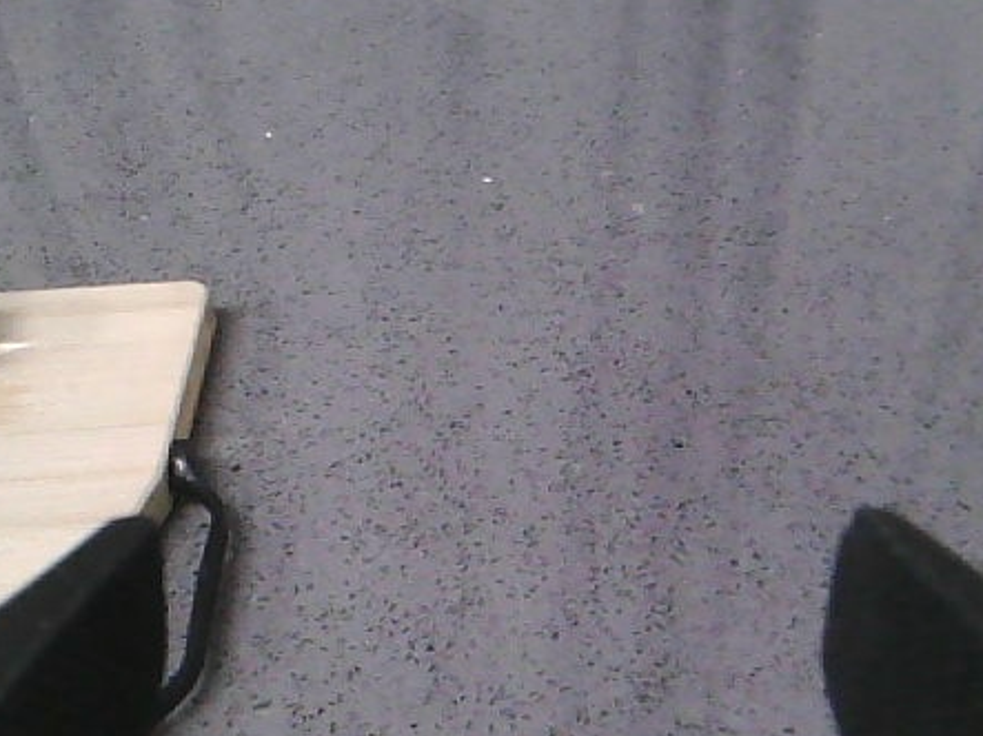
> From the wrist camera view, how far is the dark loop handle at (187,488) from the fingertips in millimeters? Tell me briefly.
Close to 246 millimetres.
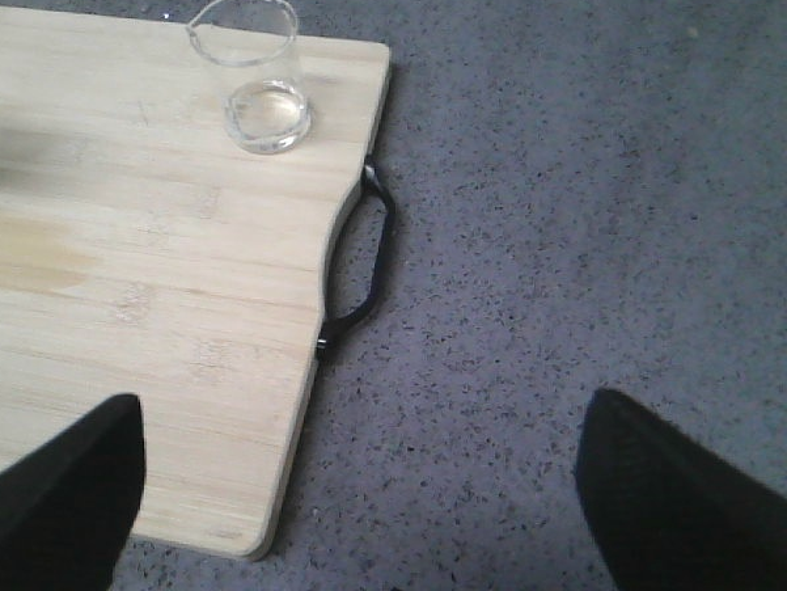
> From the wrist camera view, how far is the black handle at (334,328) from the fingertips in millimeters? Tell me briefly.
Close to 158 millimetres.
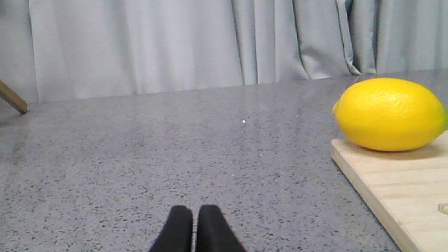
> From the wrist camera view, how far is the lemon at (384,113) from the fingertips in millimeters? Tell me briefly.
Close to 264 millimetres.
